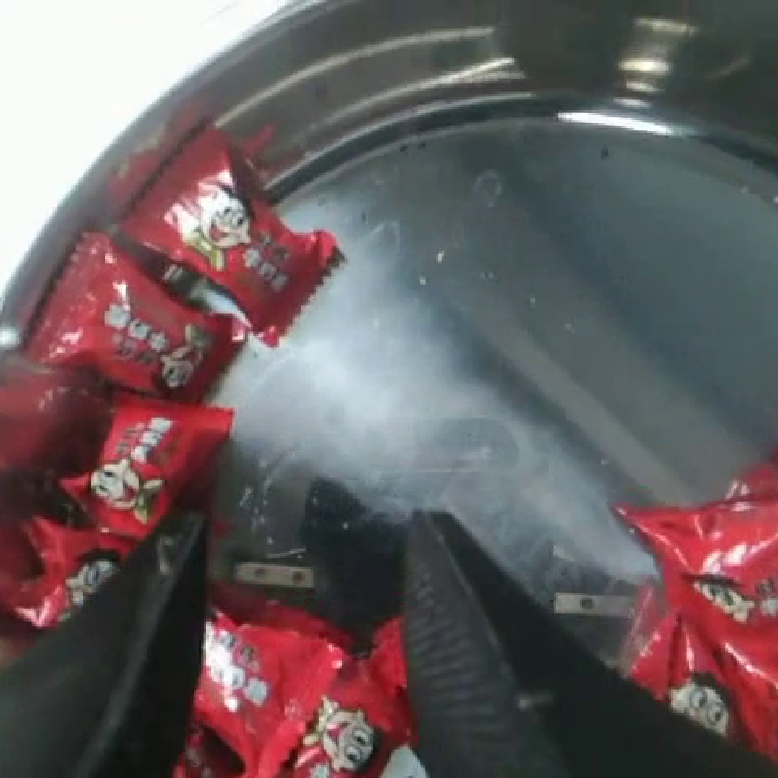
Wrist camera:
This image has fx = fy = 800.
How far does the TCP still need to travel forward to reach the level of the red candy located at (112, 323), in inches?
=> 2.1 inches
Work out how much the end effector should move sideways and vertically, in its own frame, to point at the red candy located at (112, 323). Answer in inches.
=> left: 1.6 inches, then up: 0.8 inches
